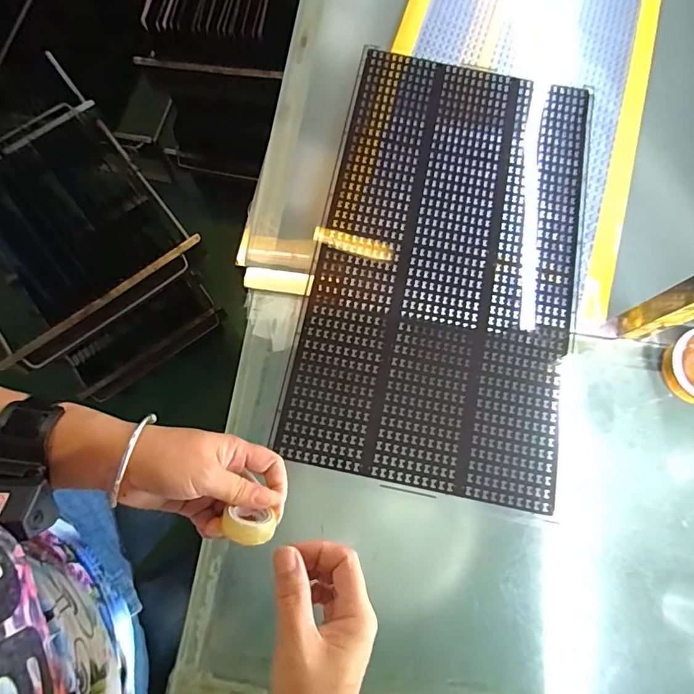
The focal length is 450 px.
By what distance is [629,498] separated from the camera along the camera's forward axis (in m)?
0.509

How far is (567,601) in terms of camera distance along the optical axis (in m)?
0.482

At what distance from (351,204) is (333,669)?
1.638ft

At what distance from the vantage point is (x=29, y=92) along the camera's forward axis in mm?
1120

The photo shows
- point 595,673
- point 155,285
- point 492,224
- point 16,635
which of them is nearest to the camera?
point 16,635

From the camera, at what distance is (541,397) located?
0.540 metres

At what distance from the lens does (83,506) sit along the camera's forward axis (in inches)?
20.95

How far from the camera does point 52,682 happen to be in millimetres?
222

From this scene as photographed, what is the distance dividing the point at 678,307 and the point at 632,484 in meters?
0.207

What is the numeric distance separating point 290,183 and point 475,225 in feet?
0.836

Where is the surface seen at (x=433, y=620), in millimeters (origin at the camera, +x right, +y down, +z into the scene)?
(94, 297, 484)

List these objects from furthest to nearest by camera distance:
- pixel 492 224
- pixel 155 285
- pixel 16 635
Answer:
pixel 155 285 → pixel 492 224 → pixel 16 635

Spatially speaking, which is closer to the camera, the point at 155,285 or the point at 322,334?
the point at 322,334

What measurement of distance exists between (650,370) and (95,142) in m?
1.051

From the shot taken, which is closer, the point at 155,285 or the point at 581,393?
the point at 581,393

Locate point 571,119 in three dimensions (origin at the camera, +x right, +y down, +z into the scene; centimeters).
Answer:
(31.8, -32.3, 63.2)

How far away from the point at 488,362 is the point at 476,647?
311 mm

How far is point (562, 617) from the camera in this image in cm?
47.7

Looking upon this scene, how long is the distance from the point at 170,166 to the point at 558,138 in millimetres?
1016

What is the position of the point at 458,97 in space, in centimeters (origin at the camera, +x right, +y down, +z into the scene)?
(15.9, -35.5, 63.6)

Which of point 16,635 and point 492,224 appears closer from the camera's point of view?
point 16,635

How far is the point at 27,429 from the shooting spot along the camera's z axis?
0.981ft

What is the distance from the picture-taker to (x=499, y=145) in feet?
2.025
